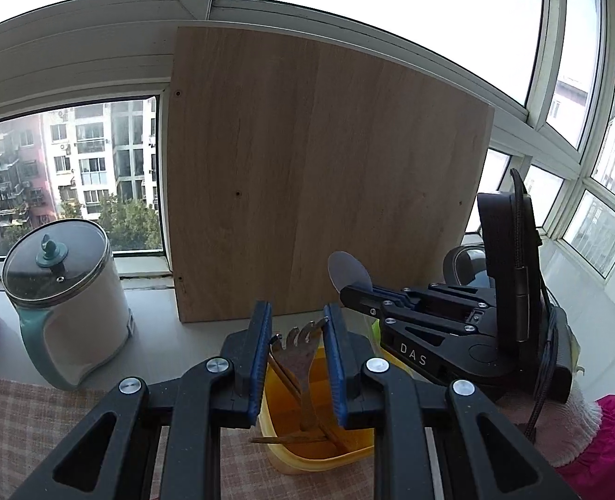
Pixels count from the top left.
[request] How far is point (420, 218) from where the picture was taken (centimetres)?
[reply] 47.3
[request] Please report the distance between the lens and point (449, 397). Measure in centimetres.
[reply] 6.7
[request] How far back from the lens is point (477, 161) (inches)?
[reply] 18.3
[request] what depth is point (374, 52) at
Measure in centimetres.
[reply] 32.2
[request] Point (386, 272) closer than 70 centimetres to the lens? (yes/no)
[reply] yes
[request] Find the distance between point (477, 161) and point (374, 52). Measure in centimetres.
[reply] 29.3
